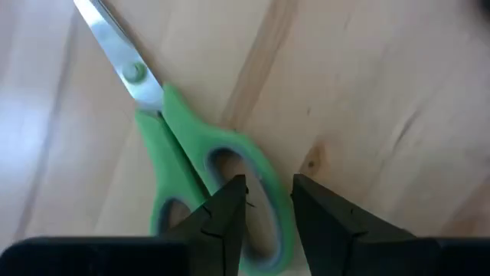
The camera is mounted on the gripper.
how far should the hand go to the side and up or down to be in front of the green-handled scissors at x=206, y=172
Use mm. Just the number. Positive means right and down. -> (-29, -2)
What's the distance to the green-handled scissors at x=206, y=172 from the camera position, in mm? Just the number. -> 116
